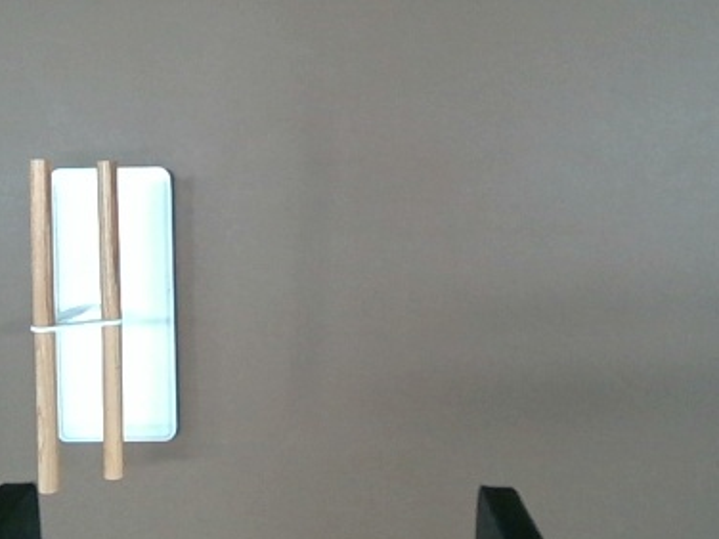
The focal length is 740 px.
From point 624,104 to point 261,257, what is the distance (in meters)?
0.348

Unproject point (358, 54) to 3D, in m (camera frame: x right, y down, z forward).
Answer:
(-0.002, -0.190, 0.650)

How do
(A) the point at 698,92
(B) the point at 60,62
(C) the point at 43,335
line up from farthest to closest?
(A) the point at 698,92 → (B) the point at 60,62 → (C) the point at 43,335

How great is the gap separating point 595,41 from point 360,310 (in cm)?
31.6

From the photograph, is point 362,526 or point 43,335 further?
point 362,526

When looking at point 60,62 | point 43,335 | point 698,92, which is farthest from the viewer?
point 698,92

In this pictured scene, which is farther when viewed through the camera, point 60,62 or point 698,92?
point 698,92

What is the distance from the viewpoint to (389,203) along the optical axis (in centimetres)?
65.5

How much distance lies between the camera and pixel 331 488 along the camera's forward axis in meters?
0.659

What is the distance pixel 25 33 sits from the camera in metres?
0.628

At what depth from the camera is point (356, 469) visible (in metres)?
0.660

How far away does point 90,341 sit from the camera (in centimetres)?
63.0

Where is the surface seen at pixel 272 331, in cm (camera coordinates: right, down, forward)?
(-7.7, 5.4, 65.1)

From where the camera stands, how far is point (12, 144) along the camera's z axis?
63.0 centimetres

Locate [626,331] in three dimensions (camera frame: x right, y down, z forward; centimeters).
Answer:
(23.4, 5.4, 67.3)

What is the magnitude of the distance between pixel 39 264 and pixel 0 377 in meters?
0.182

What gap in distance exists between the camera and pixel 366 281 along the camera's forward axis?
2.152ft

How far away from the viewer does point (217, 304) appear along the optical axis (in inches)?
25.48

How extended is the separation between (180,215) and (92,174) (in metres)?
0.083

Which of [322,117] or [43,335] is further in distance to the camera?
[322,117]

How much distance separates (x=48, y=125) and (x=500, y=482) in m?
0.509

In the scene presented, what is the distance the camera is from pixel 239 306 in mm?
649

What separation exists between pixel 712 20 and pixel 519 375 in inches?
14.09
